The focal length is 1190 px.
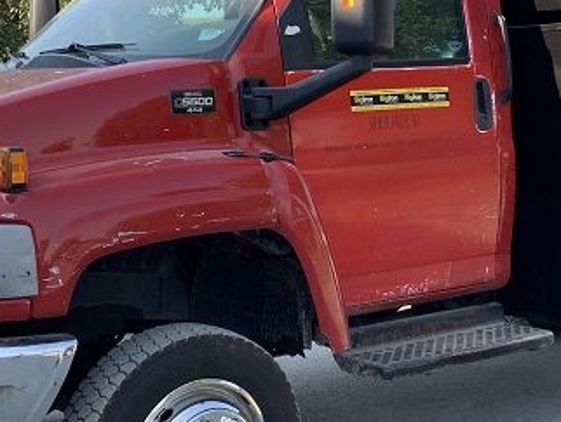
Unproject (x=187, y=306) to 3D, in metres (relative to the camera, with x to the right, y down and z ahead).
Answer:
(-0.35, 0.36, 4.55)

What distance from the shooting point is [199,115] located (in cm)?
424

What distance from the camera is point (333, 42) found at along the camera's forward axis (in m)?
4.27

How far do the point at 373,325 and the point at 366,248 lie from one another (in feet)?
1.27

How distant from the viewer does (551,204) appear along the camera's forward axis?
17.3ft

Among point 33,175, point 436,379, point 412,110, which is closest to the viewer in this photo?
point 33,175

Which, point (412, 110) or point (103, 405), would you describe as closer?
point (103, 405)

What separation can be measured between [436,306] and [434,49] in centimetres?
116

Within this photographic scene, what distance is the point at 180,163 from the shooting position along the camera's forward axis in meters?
4.09

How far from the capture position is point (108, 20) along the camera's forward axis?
196 inches

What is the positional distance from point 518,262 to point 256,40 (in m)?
1.78

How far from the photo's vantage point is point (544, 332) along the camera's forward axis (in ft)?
17.1

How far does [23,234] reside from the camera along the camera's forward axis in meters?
3.73

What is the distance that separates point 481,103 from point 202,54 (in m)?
1.33

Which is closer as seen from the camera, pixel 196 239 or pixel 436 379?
pixel 196 239

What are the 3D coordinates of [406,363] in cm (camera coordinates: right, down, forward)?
(49, 59, 460)

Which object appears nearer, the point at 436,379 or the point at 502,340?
the point at 502,340

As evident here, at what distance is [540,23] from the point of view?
208 inches

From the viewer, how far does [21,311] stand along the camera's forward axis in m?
3.78

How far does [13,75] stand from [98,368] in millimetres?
1182

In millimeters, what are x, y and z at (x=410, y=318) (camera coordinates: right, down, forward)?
(561, 463, 5101)

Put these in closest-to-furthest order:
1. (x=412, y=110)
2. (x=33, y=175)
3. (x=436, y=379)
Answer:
(x=33, y=175), (x=412, y=110), (x=436, y=379)

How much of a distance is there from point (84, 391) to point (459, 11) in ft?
7.51
